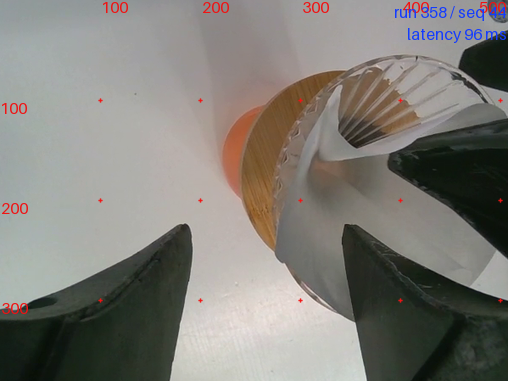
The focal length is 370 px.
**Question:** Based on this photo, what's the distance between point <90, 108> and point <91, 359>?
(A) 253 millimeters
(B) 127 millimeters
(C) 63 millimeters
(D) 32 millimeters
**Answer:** A

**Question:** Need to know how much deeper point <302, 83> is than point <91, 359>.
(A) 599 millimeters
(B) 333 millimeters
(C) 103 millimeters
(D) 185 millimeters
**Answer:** C

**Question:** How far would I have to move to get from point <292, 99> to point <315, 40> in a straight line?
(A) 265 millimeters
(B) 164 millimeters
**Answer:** B

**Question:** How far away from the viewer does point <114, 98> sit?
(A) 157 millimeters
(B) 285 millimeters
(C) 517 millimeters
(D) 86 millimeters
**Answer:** B

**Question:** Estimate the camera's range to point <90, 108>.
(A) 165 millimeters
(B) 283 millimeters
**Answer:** B

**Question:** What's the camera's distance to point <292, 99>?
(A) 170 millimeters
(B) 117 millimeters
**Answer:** A

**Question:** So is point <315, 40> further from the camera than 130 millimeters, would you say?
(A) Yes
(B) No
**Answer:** A

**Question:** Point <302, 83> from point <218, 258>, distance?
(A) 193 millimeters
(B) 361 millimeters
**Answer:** A

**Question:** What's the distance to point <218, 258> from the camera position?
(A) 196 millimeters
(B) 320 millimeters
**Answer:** B

